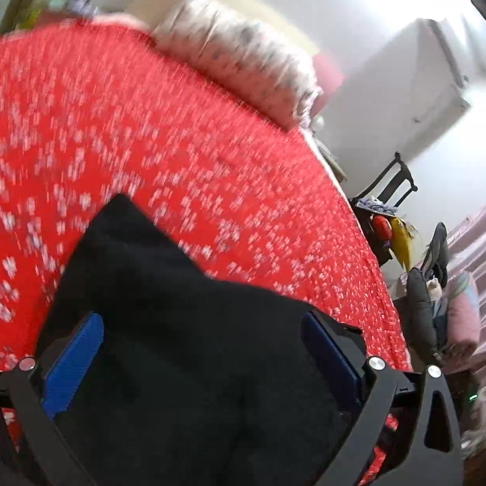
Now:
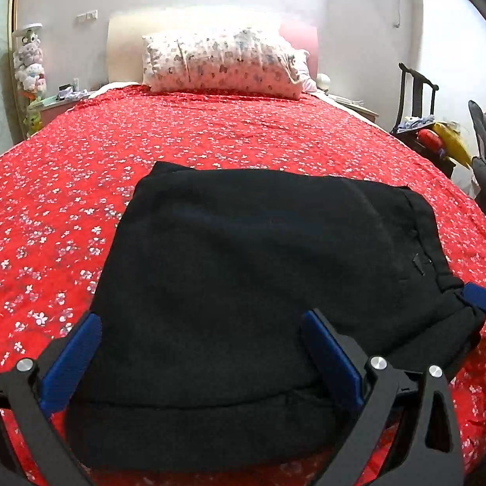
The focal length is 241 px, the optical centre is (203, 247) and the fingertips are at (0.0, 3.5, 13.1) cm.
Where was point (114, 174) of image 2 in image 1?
[59, 157]
